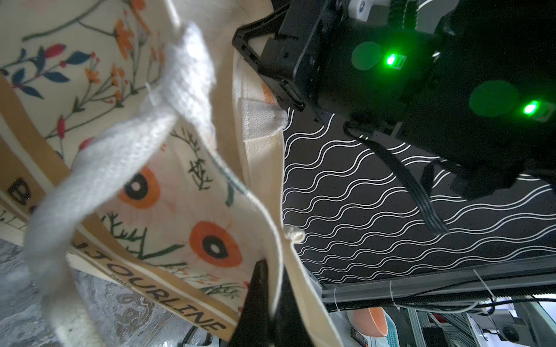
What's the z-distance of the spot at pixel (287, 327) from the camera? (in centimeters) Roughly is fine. ~6 centimeters
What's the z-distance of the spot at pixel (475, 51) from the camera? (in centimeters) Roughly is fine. ~9 centimeters
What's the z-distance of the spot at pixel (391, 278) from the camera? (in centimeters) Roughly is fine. ~44 centimeters
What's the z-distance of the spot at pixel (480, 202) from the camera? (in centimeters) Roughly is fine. ~29 centimeters
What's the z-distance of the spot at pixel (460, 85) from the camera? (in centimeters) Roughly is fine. ~9 centimeters
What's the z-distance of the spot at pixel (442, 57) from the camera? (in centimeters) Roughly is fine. ~9 centimeters
